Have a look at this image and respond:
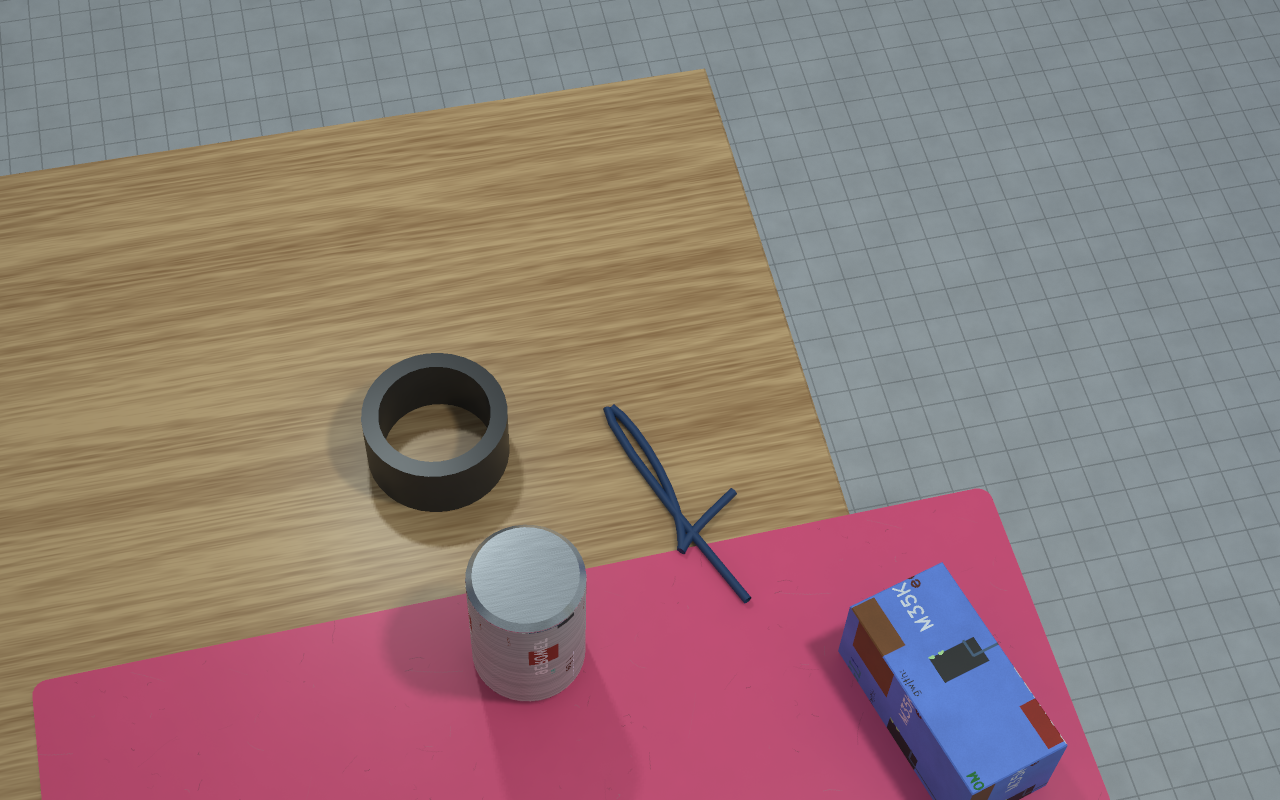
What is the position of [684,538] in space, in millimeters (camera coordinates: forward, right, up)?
(1338, 30, -94)

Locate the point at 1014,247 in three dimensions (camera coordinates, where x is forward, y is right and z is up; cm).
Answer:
(240.3, 45.6, 18.6)

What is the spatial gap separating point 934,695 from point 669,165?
50.0 cm

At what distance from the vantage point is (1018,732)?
1.203m

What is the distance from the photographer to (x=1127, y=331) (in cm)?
234.1

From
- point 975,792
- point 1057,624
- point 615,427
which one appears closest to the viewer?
point 975,792

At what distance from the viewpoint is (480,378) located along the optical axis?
1353mm

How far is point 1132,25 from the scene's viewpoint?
260.6cm

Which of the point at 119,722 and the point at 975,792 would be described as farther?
the point at 119,722

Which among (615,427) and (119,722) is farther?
(615,427)

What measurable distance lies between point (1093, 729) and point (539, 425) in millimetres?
927

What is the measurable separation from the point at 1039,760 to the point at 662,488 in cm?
32.1

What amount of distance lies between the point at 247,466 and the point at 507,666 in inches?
10.28

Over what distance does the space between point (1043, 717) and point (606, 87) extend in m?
0.627

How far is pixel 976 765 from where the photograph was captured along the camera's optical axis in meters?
1.191

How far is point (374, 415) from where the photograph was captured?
1.335m

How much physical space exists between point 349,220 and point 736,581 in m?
0.414

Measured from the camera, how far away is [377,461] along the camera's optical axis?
52.22 inches

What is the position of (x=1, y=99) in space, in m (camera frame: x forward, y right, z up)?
(2.481, -0.802, 0.378)

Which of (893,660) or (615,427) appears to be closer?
(893,660)

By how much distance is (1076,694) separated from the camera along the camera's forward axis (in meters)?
2.087

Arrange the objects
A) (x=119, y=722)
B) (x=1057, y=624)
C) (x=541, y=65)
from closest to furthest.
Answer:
1. (x=119, y=722)
2. (x=1057, y=624)
3. (x=541, y=65)

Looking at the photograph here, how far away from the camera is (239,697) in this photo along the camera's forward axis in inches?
50.11
